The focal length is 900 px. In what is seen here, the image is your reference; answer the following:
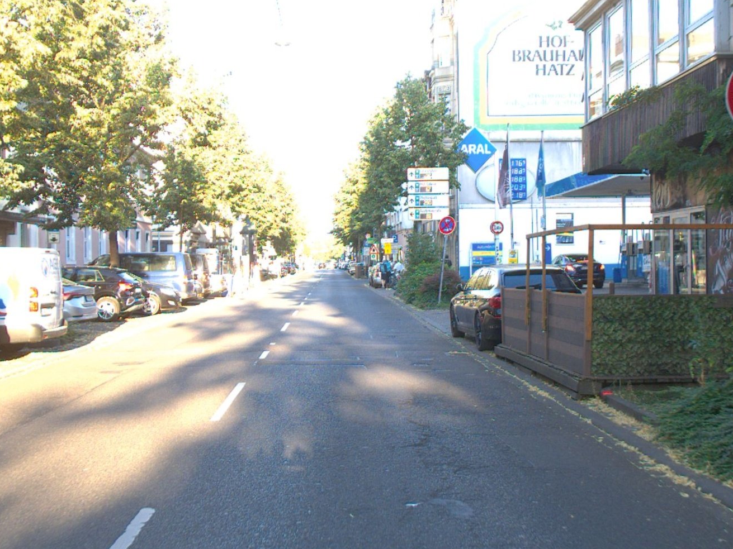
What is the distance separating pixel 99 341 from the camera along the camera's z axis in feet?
64.5

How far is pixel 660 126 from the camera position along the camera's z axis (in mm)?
15178

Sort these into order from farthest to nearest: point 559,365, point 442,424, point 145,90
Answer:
point 145,90
point 559,365
point 442,424

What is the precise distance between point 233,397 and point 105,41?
31.3 ft

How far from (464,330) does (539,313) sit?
6.40 metres

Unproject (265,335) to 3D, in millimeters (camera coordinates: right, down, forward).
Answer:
(-2229, 1284, 19996)

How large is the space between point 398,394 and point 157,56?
68.7 ft

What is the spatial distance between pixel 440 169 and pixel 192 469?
3362cm

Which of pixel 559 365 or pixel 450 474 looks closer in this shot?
pixel 450 474

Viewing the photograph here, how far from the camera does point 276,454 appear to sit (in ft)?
24.3

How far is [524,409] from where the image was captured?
9.74 meters

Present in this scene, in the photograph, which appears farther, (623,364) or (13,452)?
(623,364)

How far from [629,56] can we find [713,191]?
349 centimetres

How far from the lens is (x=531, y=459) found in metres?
7.22

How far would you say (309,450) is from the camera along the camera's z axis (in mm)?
7573

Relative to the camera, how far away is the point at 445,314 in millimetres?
26394

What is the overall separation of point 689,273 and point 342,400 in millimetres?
13142

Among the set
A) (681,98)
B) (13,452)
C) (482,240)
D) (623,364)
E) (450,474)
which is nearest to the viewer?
(450,474)

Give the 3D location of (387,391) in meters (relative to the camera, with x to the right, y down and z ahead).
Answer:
(0.26, 1.36, 11.03)

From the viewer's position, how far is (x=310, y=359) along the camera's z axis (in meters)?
14.8

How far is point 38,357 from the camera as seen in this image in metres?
16.1

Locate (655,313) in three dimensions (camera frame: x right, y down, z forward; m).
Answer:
(3.26, 0.42, 10.21)

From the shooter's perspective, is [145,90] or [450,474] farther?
[145,90]
